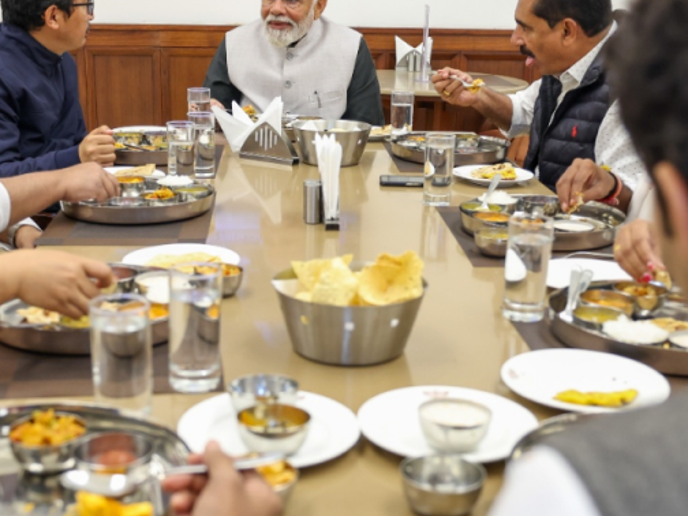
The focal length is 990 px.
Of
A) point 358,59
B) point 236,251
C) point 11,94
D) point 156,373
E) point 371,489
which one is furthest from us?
point 358,59

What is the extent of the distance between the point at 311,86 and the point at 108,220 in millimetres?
1923

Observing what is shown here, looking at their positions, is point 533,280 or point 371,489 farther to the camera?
point 533,280

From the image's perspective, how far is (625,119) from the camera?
0.81m

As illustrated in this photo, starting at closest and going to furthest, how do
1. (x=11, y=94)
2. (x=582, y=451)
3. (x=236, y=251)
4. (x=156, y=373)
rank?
1. (x=582, y=451)
2. (x=156, y=373)
3. (x=236, y=251)
4. (x=11, y=94)

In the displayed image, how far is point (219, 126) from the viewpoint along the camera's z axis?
12.8 ft

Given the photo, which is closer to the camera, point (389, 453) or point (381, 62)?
point (389, 453)

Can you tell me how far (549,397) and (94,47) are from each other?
477 centimetres

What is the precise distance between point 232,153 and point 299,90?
32.7 inches

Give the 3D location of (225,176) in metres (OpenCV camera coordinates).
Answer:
(-0.36, -0.25, 3.03)

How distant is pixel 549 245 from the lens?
1705mm

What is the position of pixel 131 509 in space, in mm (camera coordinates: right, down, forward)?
(-228, 270, 1036)

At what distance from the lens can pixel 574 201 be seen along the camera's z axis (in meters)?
2.49

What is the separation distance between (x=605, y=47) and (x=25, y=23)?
109 inches

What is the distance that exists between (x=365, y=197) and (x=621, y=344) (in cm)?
131

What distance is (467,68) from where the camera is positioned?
5991mm

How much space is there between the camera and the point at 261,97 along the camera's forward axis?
4160mm

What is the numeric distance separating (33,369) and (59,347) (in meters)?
0.06

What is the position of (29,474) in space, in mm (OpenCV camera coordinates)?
(-368, 253, 1124)

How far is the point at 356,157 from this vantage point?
3259 mm

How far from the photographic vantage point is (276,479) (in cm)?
110

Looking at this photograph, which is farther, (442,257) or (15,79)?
(15,79)

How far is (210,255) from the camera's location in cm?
201
